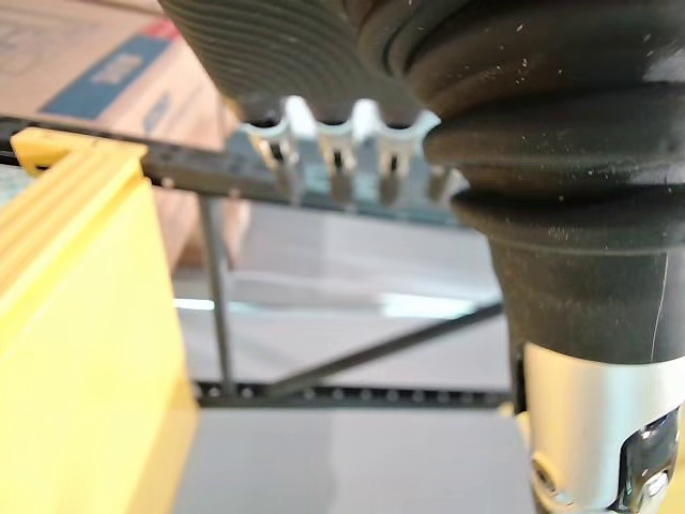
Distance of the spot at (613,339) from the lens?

Roughly 0.057m.

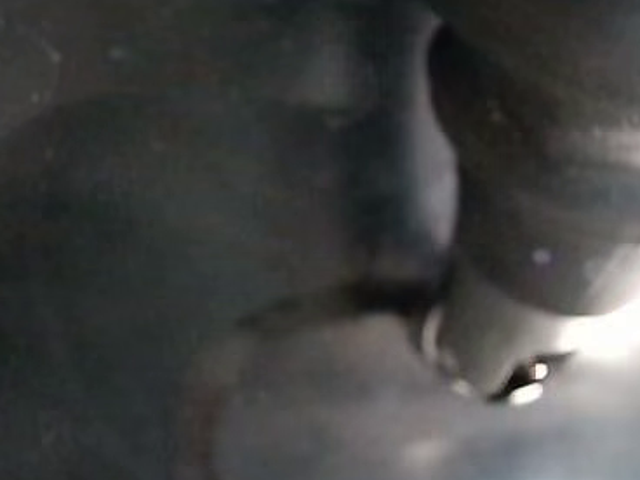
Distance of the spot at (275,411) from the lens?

Roughly 0.115m.

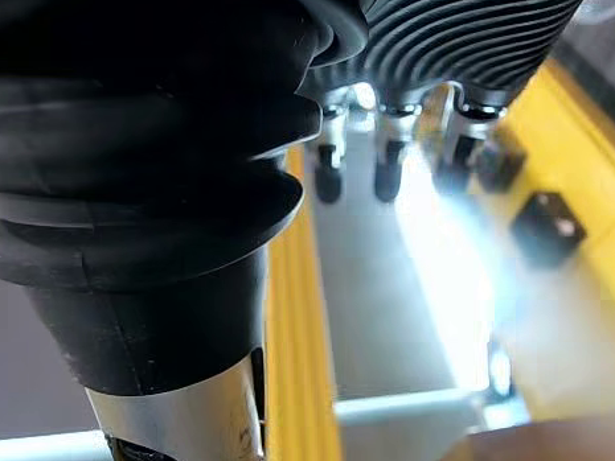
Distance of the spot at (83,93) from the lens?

Roughly 0.049m.

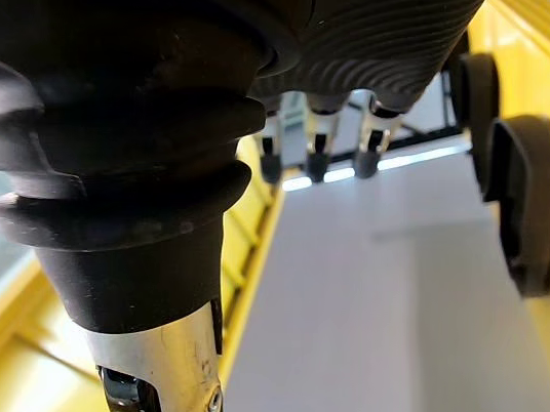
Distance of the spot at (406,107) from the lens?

Roughly 0.119m.

